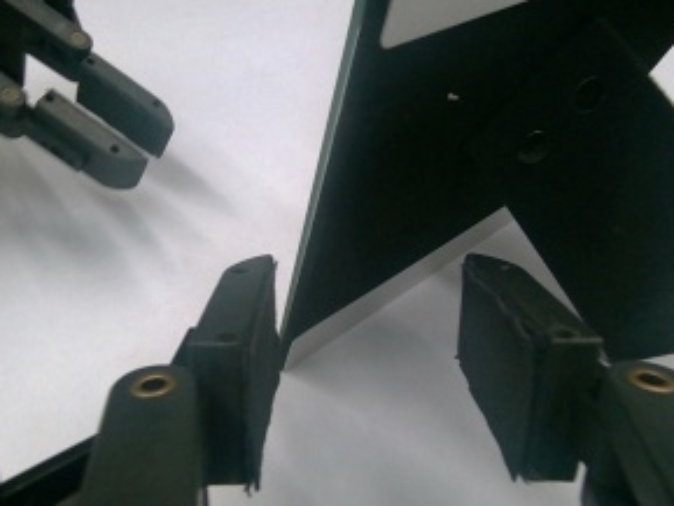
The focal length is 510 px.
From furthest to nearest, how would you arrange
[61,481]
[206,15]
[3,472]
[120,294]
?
[206,15]
[120,294]
[3,472]
[61,481]

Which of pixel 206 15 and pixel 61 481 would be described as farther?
pixel 206 15

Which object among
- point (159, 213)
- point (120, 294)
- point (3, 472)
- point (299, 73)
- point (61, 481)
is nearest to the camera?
point (61, 481)

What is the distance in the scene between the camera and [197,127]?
281mm

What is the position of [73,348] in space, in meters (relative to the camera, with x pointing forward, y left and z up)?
(0.179, 0.095, -0.034)

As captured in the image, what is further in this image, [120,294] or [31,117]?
[120,294]

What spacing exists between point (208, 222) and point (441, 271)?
0.345ft

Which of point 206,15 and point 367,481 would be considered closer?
point 367,481

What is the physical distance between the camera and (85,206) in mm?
231

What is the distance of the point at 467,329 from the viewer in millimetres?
97

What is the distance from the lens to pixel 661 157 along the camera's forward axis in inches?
5.38

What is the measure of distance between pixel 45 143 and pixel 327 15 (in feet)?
0.900

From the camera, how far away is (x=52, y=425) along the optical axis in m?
0.159

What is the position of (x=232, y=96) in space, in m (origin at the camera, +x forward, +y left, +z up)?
(0.305, 0.063, 0.094)

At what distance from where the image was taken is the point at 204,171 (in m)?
0.254

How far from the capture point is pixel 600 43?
12.3 centimetres

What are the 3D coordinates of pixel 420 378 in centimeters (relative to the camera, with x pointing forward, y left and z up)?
(17.8, -2.9, -4.4)

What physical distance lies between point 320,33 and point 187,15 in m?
0.105

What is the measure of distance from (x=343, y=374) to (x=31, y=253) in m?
0.142

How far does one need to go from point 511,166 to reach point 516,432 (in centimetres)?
8.1

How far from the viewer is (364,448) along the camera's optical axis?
15.9 cm

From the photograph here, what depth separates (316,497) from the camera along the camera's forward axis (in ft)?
0.486

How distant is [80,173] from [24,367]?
0.109 meters
